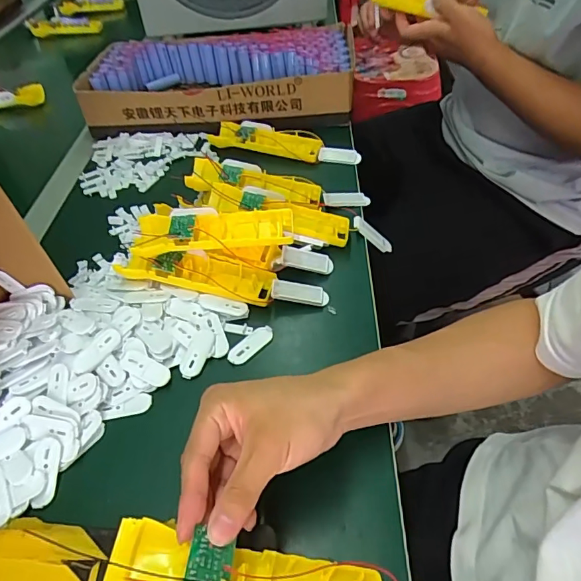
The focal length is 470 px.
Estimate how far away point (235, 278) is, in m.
0.465
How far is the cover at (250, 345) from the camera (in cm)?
44.3
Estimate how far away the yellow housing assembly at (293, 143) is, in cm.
67.0
